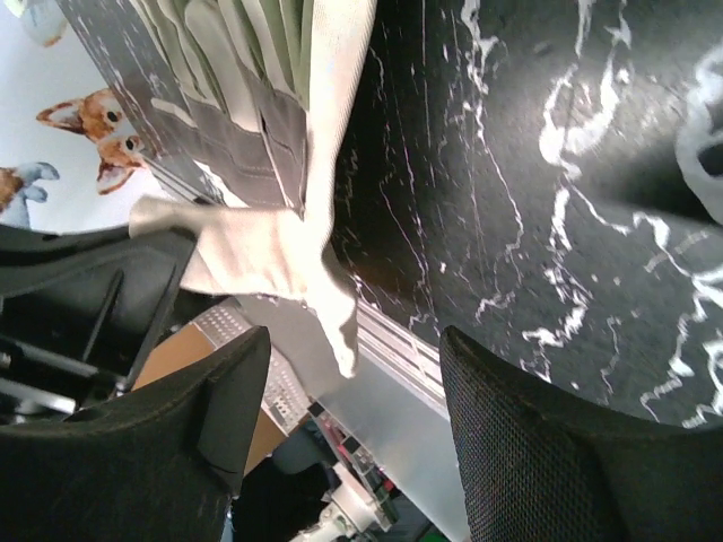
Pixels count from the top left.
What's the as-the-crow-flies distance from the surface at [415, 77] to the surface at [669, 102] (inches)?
3.5 in
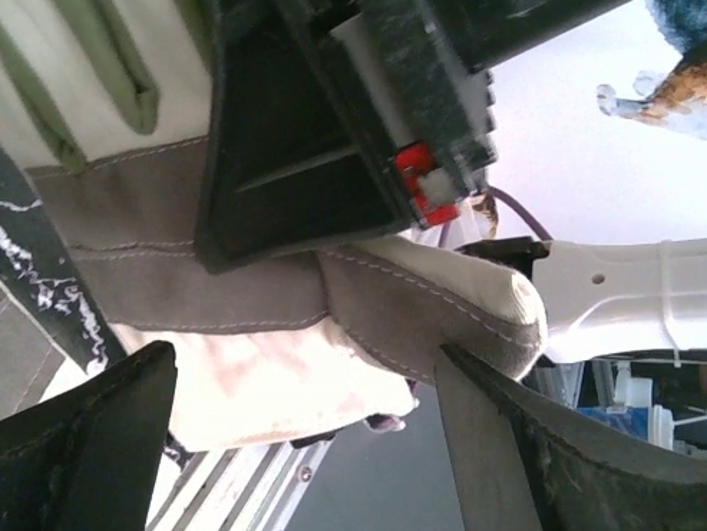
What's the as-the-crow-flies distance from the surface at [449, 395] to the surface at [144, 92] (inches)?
4.6 in
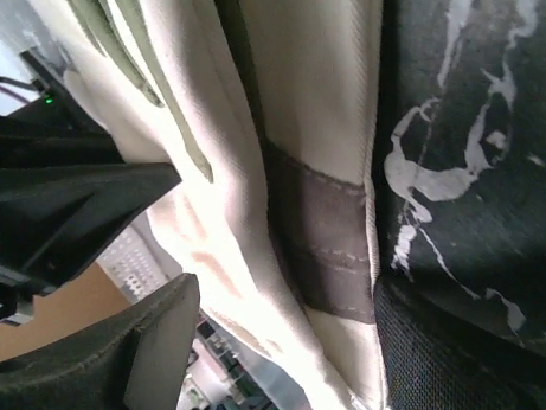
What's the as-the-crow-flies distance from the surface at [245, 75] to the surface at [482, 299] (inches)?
3.1 in
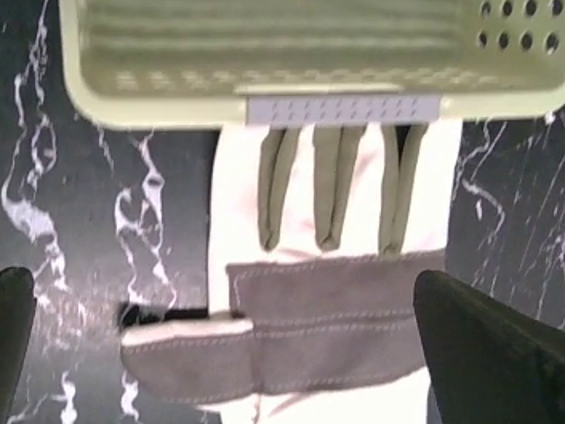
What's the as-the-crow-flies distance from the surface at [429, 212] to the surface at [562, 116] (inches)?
3.9 in
